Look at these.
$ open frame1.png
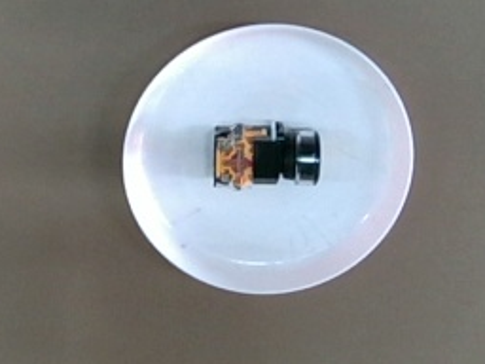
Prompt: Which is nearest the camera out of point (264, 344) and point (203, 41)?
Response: It looks like point (203, 41) is nearer.

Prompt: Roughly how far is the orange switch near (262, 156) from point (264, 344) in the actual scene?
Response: Roughly 15.8 cm in a straight line.

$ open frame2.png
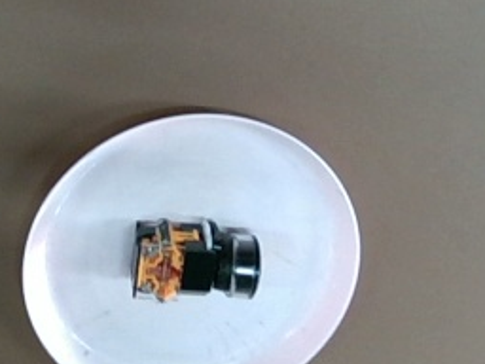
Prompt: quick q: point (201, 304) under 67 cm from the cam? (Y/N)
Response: Y

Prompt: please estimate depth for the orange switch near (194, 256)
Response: 38.5 cm.

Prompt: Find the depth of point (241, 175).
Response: About 40.1 cm from the camera.

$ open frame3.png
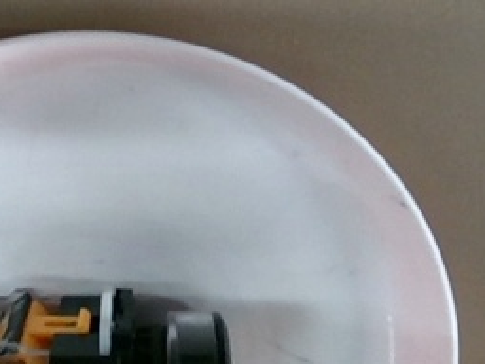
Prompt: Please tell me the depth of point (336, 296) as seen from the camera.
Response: Around 19.8 cm.

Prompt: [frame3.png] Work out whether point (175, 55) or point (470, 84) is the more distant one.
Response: Point (470, 84), by depth.

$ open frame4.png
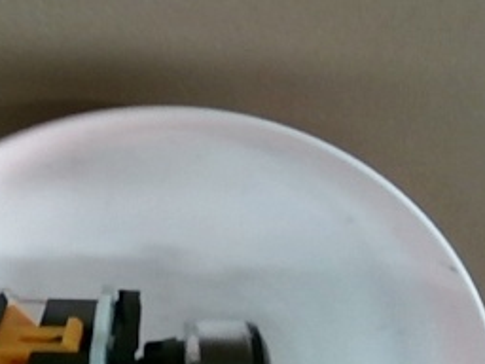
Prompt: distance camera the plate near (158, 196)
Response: 19.1 cm or so.

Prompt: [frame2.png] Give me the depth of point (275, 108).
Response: Its depth is about 39.4 cm.

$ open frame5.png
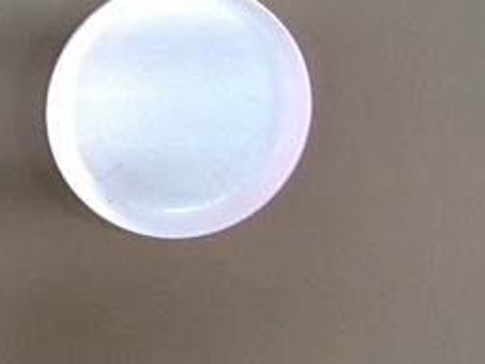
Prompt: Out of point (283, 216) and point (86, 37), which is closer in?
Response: Point (86, 37) sits closer.

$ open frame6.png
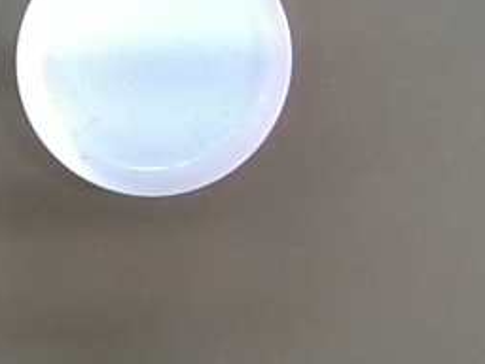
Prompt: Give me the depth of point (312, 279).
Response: Roughly 58.7 cm.

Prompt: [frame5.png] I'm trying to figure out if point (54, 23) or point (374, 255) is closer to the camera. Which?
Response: Point (54, 23).

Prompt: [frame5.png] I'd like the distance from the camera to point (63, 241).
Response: 53.7 cm.

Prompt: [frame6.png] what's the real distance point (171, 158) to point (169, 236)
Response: Approximately 6.2 cm.

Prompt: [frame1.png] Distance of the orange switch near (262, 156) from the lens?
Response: Somewhere near 46.4 cm.

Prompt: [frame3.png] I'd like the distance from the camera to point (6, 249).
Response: Point (6, 249) sits about 18.1 cm away.

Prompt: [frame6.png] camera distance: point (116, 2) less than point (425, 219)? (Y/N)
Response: Y

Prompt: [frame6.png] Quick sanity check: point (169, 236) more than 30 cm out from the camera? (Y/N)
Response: Y

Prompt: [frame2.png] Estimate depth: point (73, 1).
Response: 34.5 cm or so.

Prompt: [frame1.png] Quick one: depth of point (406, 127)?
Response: It's 48.1 cm away.

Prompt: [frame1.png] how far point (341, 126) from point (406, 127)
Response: Around 4.0 cm, point to point.

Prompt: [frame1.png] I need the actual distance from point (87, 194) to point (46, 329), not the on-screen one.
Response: Estimated: 11.3 cm.

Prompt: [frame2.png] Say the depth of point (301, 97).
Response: 39.4 cm from the camera.

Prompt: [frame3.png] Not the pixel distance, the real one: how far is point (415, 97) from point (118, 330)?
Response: Somewhere around 9.4 cm.

